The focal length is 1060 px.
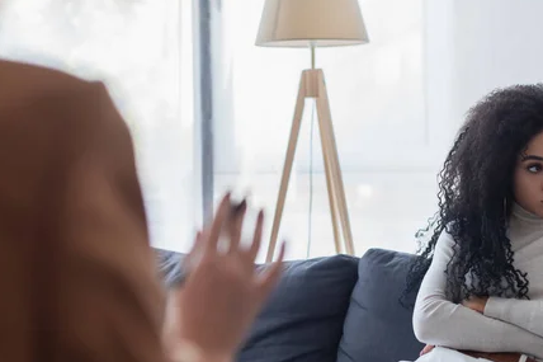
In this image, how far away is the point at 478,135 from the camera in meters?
2.69

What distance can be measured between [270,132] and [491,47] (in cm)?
102

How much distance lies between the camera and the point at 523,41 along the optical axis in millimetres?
3562

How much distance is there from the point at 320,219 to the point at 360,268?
1163 mm

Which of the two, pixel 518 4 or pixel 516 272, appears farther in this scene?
pixel 518 4

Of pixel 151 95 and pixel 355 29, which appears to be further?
pixel 151 95

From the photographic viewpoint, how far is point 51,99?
1.92 feet

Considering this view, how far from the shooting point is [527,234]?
8.56ft

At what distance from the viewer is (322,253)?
4.21 m

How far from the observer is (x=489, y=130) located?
266 centimetres

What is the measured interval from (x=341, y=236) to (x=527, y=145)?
154 cm

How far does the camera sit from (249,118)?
170 inches

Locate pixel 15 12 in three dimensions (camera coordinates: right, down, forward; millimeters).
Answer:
(-1028, -678, 4280)

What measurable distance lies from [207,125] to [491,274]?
2084 mm

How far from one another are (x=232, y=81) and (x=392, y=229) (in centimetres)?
91

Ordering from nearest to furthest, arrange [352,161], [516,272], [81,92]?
1. [81,92]
2. [516,272]
3. [352,161]

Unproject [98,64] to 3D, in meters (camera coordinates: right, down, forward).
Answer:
(-0.70, -0.47, 4.28)

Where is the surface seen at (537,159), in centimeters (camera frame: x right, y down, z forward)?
(65, -5, 257)

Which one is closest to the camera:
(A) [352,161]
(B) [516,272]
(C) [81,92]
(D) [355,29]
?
(C) [81,92]

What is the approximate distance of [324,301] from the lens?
3.03 m

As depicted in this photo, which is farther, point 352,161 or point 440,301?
point 352,161

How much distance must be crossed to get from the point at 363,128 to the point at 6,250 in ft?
11.8

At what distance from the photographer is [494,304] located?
2473 millimetres
